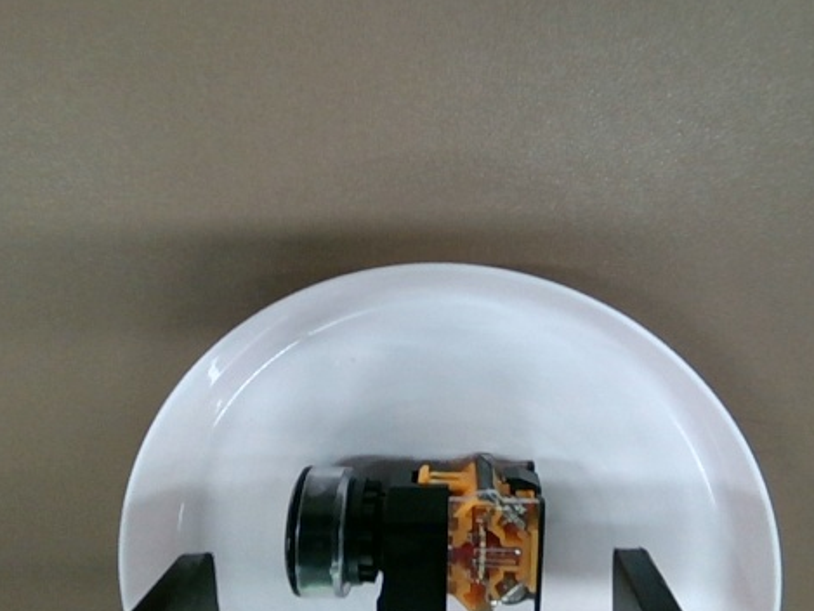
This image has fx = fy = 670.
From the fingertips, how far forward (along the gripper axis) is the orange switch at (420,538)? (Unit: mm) Around 9 mm to go.
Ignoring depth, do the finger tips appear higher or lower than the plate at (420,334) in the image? In the image, the finger tips appear lower than the plate at (420,334).
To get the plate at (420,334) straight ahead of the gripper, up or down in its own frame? The gripper should go up.
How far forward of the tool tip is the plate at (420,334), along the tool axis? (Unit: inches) 1.2 in ahead.
